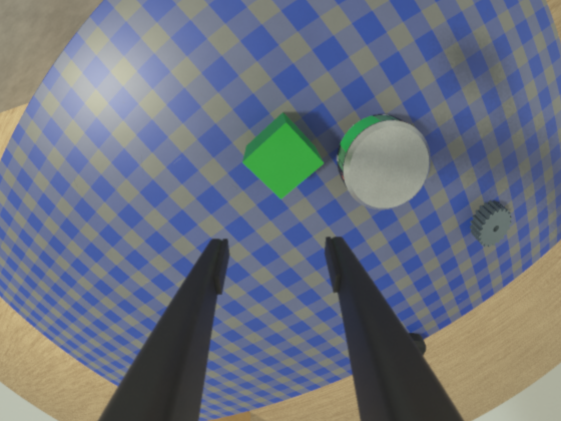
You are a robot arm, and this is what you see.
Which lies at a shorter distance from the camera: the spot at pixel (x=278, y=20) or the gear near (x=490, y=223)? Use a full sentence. The spot at pixel (x=278, y=20) and the gear near (x=490, y=223) differ in depth, and the closer of them is the spot at pixel (x=278, y=20).
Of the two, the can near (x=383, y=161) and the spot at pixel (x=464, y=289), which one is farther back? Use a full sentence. Between the can near (x=383, y=161) and the spot at pixel (x=464, y=289), the object deeper in the scene is the spot at pixel (x=464, y=289).
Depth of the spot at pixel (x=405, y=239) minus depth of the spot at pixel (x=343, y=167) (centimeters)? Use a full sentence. Along the optical axis, the spot at pixel (x=405, y=239) lies beyond the spot at pixel (x=343, y=167) by 8 cm.
